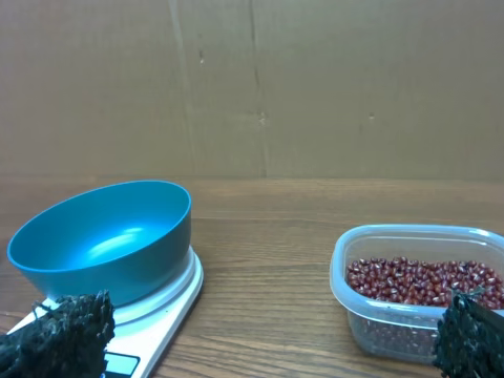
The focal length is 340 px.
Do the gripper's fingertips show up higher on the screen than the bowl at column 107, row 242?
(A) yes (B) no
(B) no
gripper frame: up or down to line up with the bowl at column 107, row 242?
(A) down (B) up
(A) down
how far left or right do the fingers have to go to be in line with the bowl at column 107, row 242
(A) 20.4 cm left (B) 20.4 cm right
(A) 20.4 cm left
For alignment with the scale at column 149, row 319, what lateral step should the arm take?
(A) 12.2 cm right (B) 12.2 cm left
(B) 12.2 cm left
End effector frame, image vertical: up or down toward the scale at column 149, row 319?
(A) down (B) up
(A) down
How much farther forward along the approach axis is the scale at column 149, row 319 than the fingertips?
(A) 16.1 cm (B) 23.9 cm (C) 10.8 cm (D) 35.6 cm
(A) 16.1 cm
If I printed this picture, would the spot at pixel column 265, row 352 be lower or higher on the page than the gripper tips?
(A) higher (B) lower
(B) lower
